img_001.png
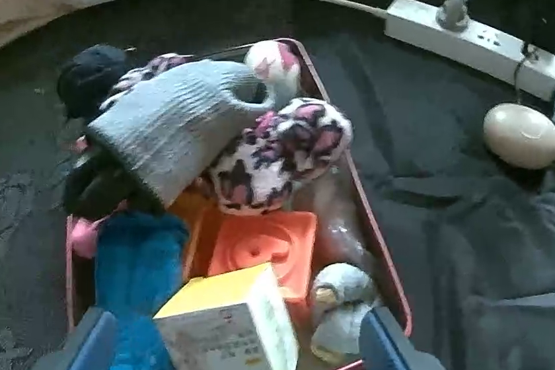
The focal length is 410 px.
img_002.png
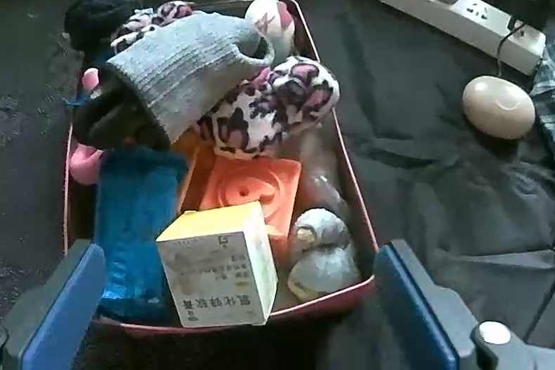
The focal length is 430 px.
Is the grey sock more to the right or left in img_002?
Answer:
left
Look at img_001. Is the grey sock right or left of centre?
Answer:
left
